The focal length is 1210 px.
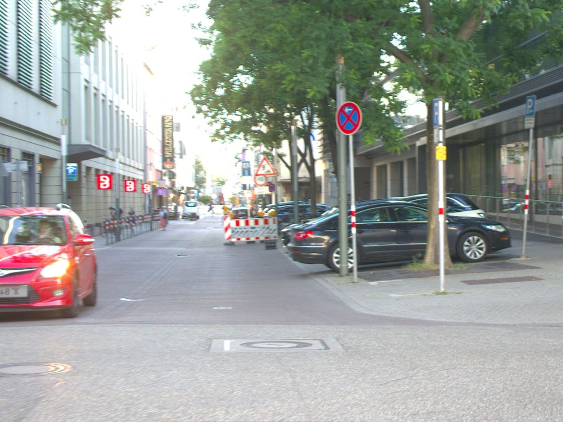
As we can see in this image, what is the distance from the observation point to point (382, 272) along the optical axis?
23318 millimetres

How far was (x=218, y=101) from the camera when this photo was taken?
72799 mm

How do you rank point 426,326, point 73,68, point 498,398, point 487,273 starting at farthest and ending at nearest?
point 73,68
point 487,273
point 426,326
point 498,398

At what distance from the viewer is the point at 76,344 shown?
12084 millimetres

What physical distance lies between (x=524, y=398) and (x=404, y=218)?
1662 cm

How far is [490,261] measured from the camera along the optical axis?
25084mm

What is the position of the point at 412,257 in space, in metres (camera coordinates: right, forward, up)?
(2.74, 25.29, -0.96)

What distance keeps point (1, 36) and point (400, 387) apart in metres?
30.0

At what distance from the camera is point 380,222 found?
25.2 m

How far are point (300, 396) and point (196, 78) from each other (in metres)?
52.2

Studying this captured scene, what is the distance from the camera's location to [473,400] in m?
8.58

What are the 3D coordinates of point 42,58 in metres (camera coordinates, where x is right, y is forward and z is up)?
(-8.87, 44.59, 5.61)

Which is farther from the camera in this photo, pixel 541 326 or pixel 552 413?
pixel 541 326

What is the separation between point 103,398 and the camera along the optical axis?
8.69 metres

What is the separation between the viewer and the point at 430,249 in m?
25.1

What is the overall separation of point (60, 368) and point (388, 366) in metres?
2.82

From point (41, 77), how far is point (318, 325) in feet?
104

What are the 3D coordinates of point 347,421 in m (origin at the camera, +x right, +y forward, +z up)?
(0.43, 7.89, -1.37)

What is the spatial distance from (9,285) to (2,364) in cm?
447

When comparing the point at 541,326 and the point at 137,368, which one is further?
the point at 541,326

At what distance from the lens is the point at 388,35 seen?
872 inches

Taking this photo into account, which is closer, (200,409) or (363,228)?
(200,409)

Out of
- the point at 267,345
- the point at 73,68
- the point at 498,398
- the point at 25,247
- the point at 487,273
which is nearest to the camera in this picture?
the point at 498,398
